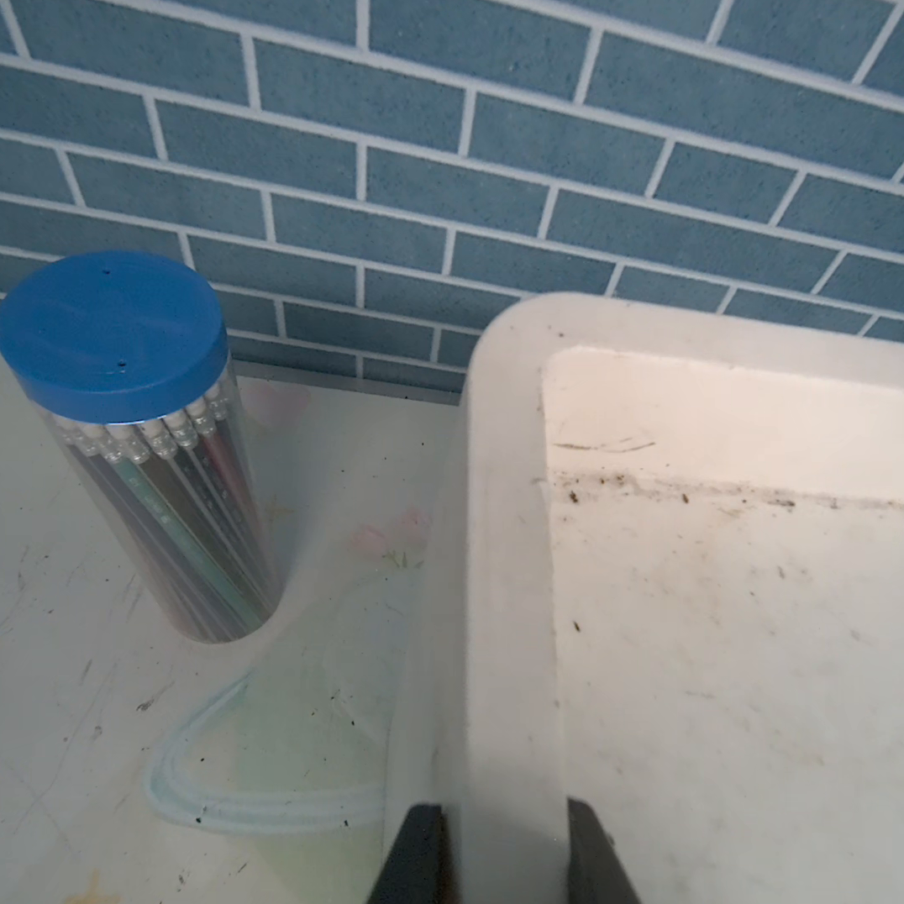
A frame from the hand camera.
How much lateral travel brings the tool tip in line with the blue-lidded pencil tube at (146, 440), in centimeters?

left by 12.2 centimeters

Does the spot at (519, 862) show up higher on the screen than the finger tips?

no

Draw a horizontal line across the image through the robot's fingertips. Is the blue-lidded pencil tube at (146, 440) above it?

yes

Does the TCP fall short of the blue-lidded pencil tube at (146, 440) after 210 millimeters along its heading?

no

